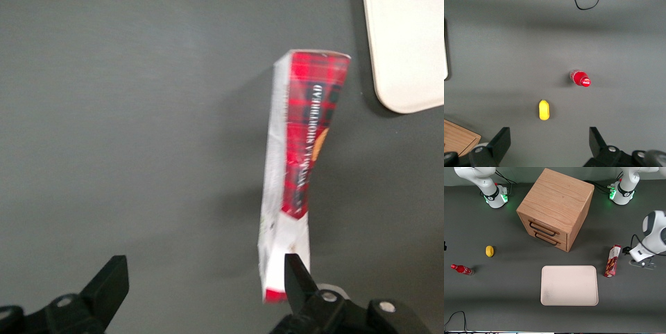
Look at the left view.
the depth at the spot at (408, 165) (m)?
~0.31 m.

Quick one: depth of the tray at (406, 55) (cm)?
~28 cm.

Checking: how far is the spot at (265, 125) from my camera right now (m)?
~0.30 m.

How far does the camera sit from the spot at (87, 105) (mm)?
~298 mm.

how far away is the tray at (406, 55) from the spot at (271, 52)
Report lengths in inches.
~5 in.

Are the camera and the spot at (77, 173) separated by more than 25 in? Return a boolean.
False

